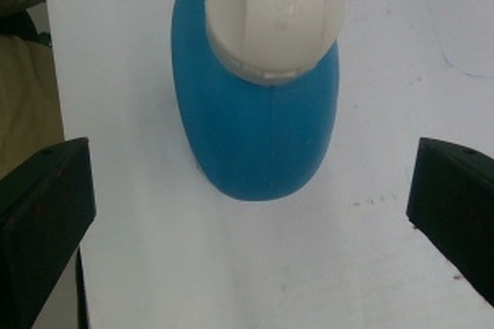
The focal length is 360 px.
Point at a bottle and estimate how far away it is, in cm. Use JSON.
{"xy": [257, 17], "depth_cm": 7.5}
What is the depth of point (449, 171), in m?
0.082
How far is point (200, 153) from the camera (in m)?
0.110
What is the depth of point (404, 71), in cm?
28.0
